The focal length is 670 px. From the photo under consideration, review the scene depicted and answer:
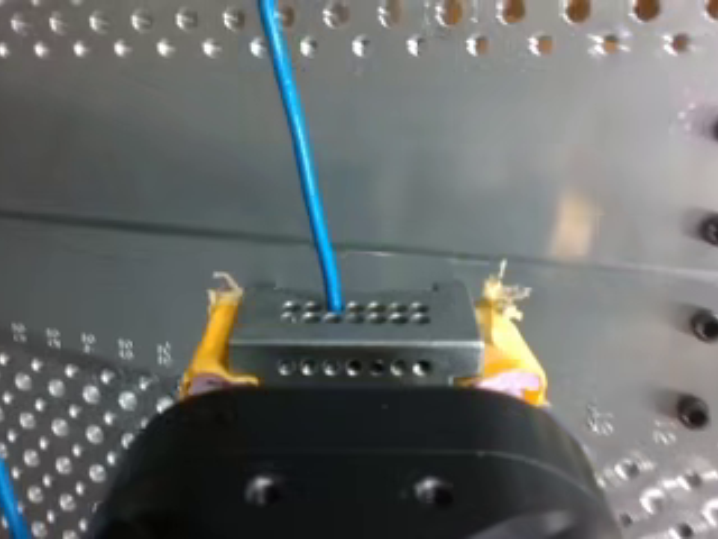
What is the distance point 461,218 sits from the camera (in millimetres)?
237

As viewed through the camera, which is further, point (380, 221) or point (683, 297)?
point (380, 221)

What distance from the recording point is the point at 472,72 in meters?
0.226

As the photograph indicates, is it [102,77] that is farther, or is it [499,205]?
[102,77]

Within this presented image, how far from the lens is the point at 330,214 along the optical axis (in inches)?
9.95

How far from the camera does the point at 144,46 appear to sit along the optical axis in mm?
264

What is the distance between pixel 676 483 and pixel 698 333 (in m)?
0.054

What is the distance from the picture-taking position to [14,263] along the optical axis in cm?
30.9

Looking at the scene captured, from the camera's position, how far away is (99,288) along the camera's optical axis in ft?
0.971

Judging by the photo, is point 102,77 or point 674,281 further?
point 102,77

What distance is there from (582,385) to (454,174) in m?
0.086

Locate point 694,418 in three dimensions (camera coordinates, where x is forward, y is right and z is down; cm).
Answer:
(22.4, 11.1, 5.0)

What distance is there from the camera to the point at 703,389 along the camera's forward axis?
8.73 inches

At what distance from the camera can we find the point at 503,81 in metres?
0.224

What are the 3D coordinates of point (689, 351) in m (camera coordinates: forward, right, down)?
(0.221, 0.108, 0.027)

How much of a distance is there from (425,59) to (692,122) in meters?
0.086

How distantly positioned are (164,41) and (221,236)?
0.077m
